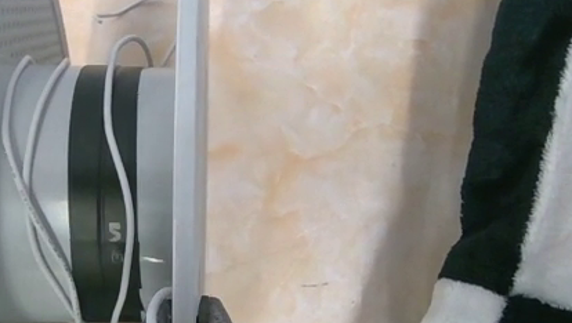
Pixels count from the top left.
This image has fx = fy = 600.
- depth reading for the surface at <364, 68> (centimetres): 30
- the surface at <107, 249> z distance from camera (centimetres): 16
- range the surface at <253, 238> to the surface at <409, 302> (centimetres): 8
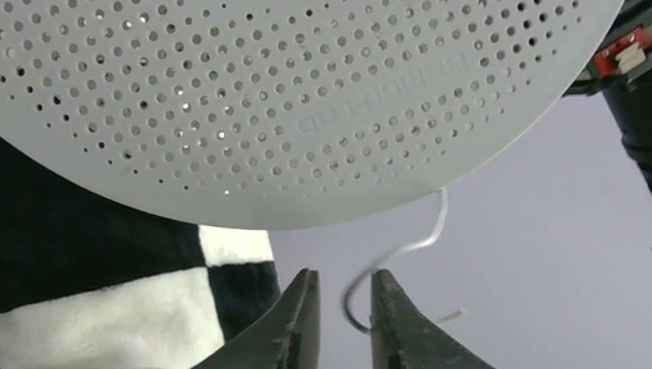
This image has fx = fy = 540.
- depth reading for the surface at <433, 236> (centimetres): 70
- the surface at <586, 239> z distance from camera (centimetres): 68
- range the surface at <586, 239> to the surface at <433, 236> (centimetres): 20
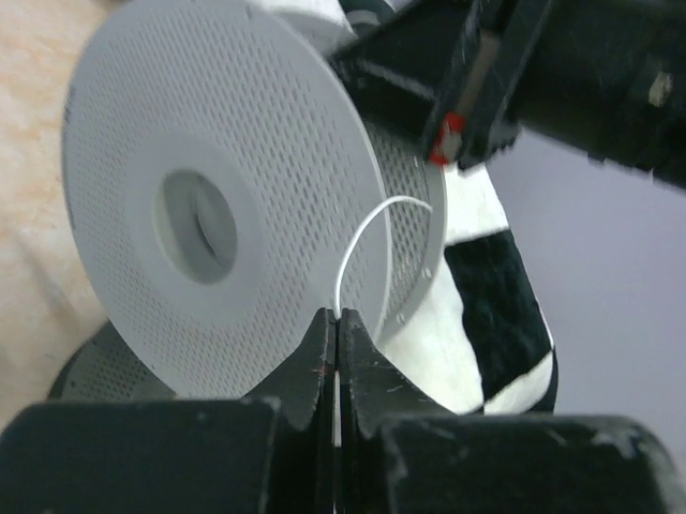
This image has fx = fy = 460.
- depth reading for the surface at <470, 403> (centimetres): 41
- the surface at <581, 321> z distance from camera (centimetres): 72
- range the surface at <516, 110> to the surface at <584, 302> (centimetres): 63
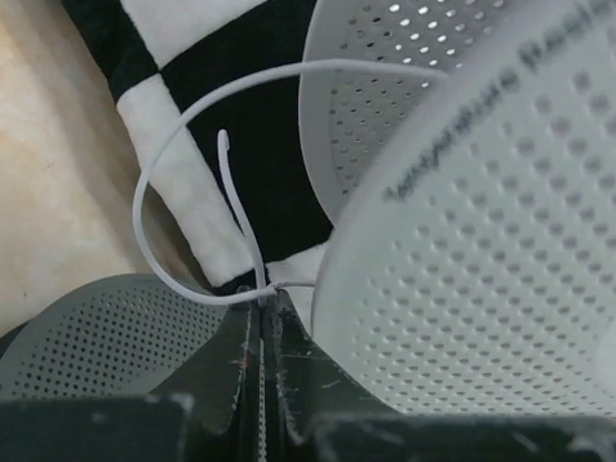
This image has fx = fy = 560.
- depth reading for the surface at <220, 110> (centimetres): 35
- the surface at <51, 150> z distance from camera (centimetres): 37
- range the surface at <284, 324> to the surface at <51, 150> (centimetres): 32
